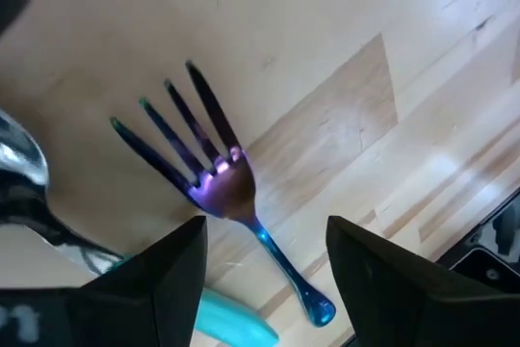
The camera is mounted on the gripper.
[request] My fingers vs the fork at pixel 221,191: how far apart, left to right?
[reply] left by 17 mm
